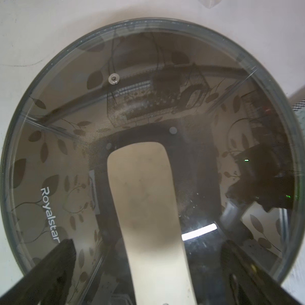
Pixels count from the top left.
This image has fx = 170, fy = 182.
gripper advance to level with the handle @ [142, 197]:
2.3 centimetres
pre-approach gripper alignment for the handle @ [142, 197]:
0.3 centimetres left, then 1.3 centimetres up
